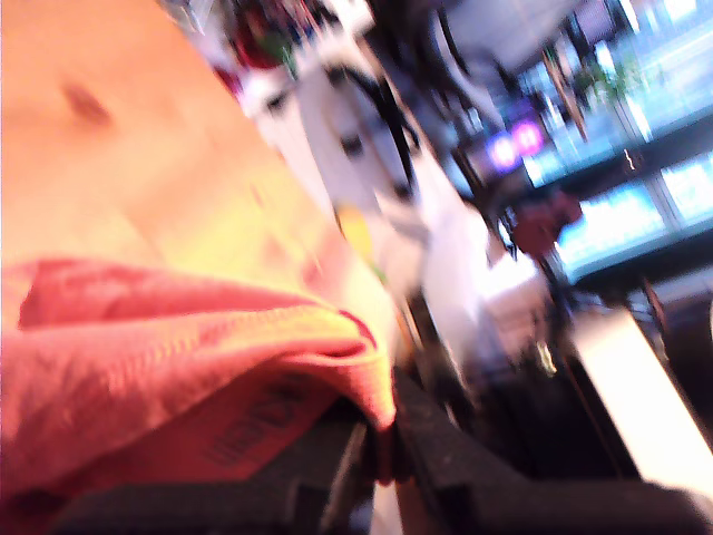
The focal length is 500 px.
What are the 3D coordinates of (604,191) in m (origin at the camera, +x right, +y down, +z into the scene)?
(1.743, -0.643, 3.755)

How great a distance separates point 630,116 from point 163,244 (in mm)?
3871

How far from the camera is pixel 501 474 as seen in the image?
0.263ft

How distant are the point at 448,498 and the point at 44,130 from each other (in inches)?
14.82

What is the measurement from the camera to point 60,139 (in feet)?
1.137

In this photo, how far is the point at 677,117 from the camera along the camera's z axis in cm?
344.7

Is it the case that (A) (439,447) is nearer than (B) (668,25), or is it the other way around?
(A) (439,447)

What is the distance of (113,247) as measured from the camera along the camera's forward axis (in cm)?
34.8

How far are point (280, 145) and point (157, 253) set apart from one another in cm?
190.2

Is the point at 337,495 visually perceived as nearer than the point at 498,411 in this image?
Yes

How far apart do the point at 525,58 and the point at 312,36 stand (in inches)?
57.04

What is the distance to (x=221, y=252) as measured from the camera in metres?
0.422

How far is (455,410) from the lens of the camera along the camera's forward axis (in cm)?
23.6

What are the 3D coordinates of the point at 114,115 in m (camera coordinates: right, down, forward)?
(-0.195, -0.125, 0.388)

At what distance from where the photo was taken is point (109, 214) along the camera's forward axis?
0.355 meters

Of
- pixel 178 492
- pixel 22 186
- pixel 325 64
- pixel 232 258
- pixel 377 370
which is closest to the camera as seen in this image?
pixel 178 492

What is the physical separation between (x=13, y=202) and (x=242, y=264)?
0.170 m

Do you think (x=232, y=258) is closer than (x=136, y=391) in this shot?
No

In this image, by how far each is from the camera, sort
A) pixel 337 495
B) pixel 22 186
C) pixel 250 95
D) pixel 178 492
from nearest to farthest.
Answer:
pixel 178 492, pixel 337 495, pixel 22 186, pixel 250 95

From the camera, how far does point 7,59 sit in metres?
0.335

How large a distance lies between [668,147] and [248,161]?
3.796 meters

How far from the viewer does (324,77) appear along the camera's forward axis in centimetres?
273.5

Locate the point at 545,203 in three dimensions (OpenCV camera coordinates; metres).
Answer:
(1.344, -0.568, 3.856)
